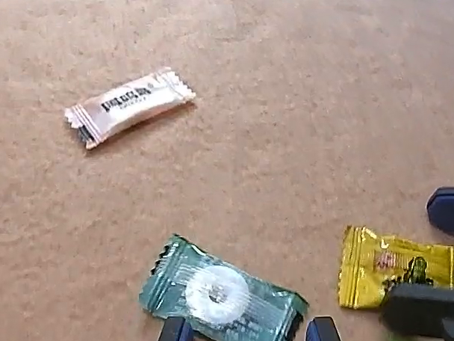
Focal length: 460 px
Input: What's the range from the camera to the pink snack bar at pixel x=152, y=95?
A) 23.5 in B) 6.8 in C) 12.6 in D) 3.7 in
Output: B
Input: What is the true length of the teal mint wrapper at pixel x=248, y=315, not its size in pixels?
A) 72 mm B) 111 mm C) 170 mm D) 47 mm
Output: D
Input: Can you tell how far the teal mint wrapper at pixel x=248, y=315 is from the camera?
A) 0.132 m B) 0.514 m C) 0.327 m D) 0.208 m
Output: A
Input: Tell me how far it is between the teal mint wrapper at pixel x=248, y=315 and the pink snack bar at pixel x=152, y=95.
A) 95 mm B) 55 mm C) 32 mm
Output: A
